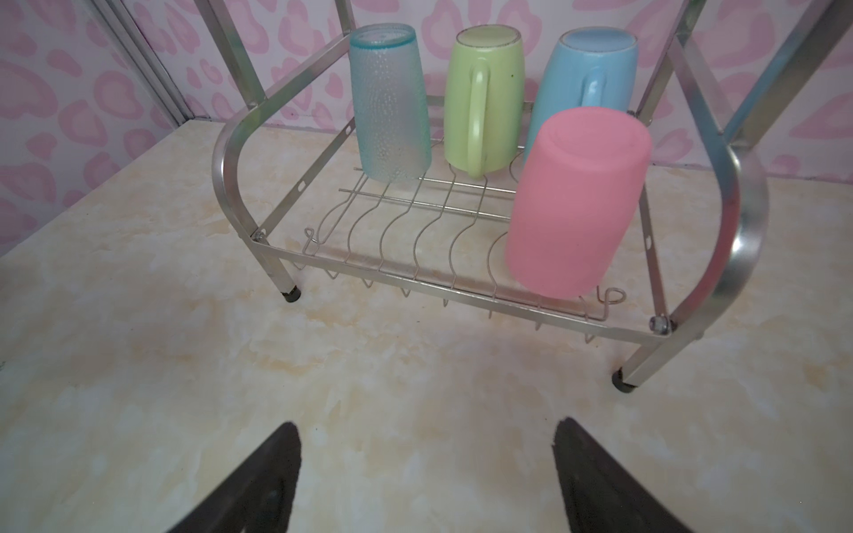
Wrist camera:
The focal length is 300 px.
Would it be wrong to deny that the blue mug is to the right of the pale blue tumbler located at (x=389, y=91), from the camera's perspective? yes
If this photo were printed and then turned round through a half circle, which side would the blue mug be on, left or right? left
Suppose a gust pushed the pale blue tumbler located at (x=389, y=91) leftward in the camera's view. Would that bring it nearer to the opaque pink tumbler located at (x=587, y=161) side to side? no
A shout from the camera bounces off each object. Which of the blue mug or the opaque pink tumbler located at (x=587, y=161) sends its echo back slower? the blue mug
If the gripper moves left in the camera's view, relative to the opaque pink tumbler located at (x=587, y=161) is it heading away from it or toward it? away from it
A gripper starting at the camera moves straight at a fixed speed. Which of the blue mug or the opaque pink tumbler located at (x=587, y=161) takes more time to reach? the blue mug
